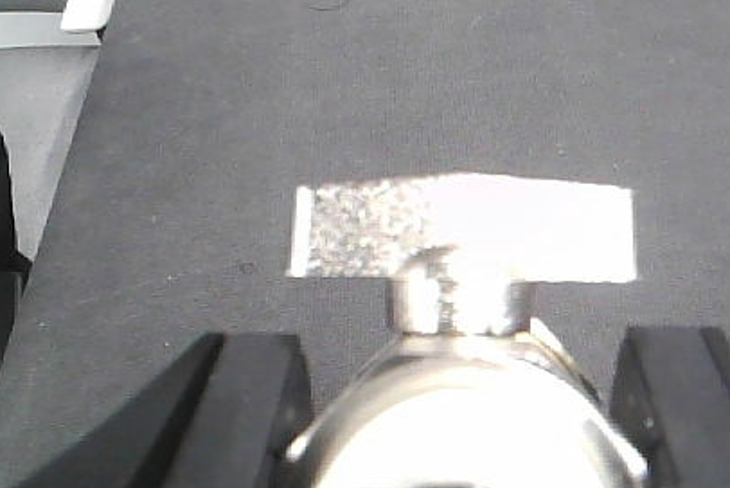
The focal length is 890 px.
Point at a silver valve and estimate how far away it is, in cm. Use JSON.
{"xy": [457, 280], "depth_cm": 11.9}
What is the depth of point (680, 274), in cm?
50.7
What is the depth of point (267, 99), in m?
0.64
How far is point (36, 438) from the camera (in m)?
0.47
